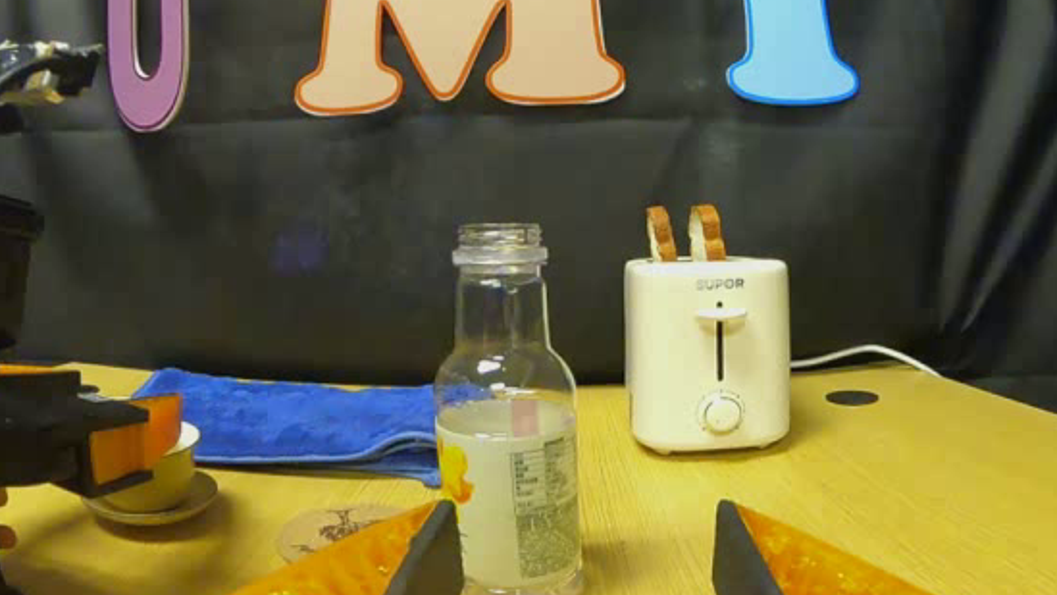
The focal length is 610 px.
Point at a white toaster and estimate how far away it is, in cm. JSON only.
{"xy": [705, 305], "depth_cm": 45.1}
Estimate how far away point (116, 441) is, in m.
0.200
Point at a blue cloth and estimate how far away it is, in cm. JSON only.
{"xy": [268, 420], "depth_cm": 43.5}
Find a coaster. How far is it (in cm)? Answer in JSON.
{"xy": [320, 526], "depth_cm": 31.1}
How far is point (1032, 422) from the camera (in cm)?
44.4
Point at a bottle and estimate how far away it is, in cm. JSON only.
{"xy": [507, 436], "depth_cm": 23.4}
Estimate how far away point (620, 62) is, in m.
0.671
